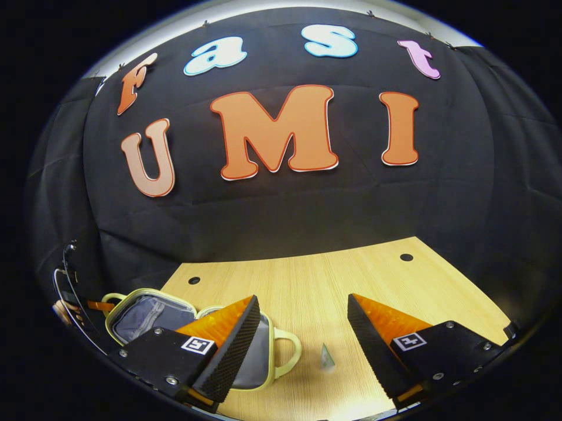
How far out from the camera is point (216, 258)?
742mm

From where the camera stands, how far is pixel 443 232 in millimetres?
653

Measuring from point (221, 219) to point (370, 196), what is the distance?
0.530m

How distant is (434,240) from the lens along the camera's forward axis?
681 millimetres

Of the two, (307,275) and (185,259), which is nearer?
(307,275)

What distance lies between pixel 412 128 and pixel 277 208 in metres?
0.577

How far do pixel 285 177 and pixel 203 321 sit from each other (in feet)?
1.702

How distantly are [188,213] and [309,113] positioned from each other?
1.830 feet

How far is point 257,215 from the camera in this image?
0.640 metres

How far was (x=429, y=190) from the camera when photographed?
57.8 cm

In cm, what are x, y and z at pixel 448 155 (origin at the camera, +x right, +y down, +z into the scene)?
(66.2, -26.2, 50.1)

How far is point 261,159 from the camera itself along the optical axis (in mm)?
543

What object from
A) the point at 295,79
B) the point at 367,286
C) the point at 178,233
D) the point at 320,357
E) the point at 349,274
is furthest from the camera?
the point at 178,233

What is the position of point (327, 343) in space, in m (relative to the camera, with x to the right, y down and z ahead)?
(0.100, 0.355, 0.329)

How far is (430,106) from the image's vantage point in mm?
422

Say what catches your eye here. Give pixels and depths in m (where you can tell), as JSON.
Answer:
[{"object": "small greenish skin care tube", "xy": [326, 358]}, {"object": "table", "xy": [320, 286], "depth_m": 0.544}, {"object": "open suitcase", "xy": [147, 310]}]

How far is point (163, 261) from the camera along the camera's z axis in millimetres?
705
